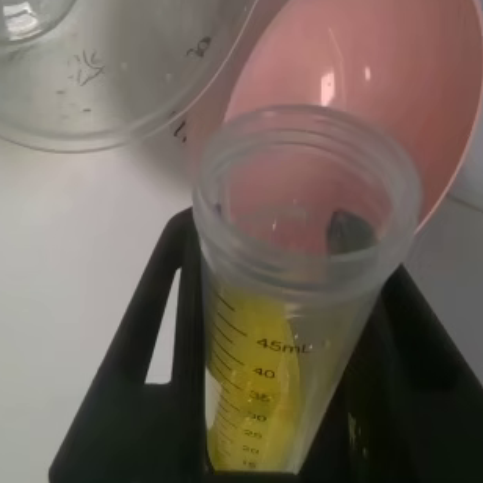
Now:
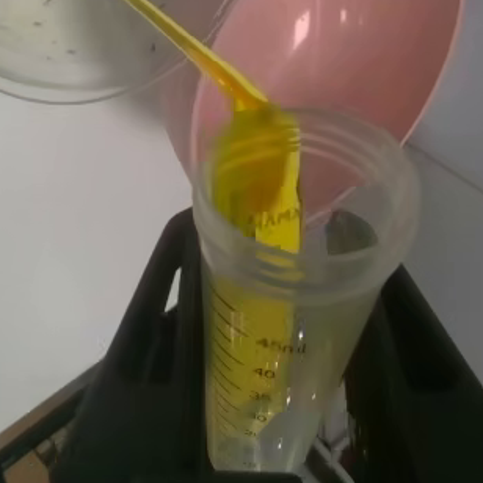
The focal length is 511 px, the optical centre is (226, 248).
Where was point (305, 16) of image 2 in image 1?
[329, 78]
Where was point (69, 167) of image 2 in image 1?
[108, 237]
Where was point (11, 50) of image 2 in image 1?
[50, 129]
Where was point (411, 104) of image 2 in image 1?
[447, 153]
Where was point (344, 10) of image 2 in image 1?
[367, 68]
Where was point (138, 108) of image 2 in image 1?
[173, 178]
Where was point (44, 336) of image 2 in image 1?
hidden
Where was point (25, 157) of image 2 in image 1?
[66, 229]
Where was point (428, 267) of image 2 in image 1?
out of view
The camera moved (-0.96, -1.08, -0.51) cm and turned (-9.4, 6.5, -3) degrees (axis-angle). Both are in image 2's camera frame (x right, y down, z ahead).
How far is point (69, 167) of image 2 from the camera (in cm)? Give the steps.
Same point in image 1: (108, 237)
Lens distortion: small
Without the rotation = (108, 237) rotated by (9.4, -6.5, 3) degrees = (45, 142)
Parallax in y = 142 − 167 = -25 px
Pixels from centre = 142 − 248 = -106 px
Depth = (focal length × move down − pixels from centre × move ahead) ÷ parallax = (511 × (-1.08) − (-106) × (-0.51)) ÷ (-25) = (-551.88 − 54.06) ÷ (-25) = -605.94 ÷ (-25) = 24.2 cm
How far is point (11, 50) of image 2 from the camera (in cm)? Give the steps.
Same point in image 1: (50, 129)
Lens distortion: small
Without the rotation = (50, 129) rotated by (9.4, -6.5, 3) degrees = (-21, 16)
Parallax in y = 16 − 50 = -34 px
Pixels from centre = 16 − 248 = -232 px
Depth = (focal length × move down − pixels from centre × move ahead) ÷ parallax = (511 × (-1.08) − (-232) × (-0.51)) ÷ (-34) = (-551.88 − 118.32) ÷ (-34) = -670.2 ÷ (-34) = 19.7 cm
